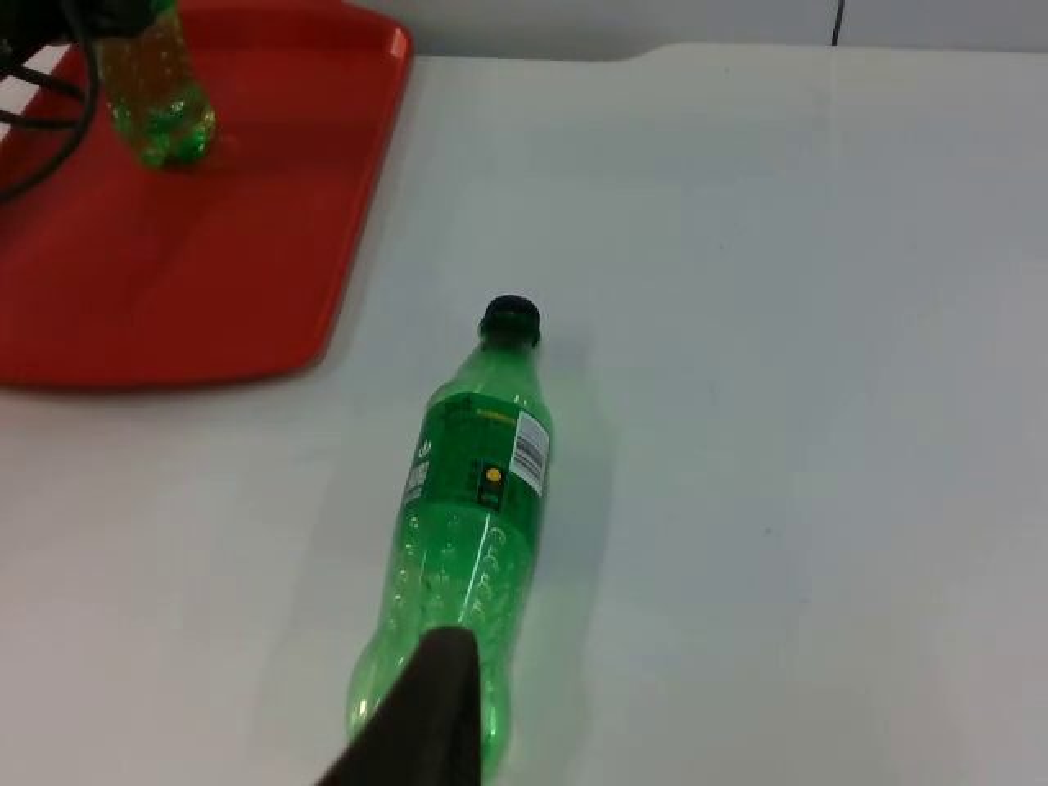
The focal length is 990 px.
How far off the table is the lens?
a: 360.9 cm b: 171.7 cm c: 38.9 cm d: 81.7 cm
c
